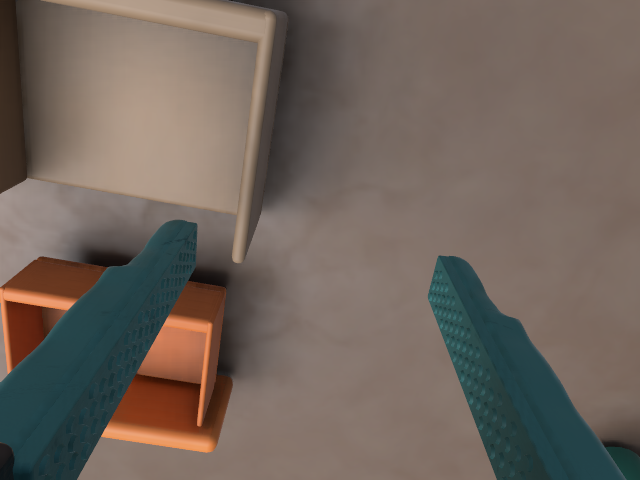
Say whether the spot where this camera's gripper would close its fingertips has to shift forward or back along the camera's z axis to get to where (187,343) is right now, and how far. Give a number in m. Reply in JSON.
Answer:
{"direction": "forward", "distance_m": 0.118}

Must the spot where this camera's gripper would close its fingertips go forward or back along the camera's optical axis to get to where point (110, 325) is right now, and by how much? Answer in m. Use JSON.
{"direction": "back", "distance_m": 0.064}

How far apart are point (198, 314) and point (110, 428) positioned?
0.275ft

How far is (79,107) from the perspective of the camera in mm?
242

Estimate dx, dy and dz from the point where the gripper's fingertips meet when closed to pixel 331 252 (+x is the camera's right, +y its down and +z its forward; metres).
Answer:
(0.008, 0.000, 0.117)

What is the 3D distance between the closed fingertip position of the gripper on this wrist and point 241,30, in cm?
8.7

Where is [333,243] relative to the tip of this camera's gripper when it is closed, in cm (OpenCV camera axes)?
(0.9, -0.5, 11.4)

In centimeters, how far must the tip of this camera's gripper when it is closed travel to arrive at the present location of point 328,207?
10.9

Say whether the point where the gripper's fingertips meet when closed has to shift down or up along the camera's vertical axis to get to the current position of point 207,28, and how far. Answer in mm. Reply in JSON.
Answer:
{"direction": "up", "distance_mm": 84}

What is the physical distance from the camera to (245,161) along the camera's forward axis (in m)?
0.20

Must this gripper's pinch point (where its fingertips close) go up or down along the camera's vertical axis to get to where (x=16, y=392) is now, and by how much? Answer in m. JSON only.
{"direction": "down", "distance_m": 0.019}

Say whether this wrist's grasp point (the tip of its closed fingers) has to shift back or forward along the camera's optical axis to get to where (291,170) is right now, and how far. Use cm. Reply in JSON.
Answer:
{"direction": "forward", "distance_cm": 9.7}

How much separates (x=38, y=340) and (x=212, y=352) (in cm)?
10.5

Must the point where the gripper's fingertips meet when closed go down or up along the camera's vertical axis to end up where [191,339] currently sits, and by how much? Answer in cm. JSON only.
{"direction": "down", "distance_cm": 5.1}

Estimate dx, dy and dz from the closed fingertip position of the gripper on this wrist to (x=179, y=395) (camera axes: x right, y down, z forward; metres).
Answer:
(-0.082, 0.085, 0.122)

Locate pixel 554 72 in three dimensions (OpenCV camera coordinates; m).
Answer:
(0.116, -0.083, 0.242)

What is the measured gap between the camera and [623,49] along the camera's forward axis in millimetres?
237

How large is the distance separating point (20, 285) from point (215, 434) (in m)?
0.13

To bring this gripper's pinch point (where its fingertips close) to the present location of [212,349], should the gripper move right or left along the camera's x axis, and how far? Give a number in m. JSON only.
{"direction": "left", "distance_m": 0.055}

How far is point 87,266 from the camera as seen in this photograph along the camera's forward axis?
267 mm
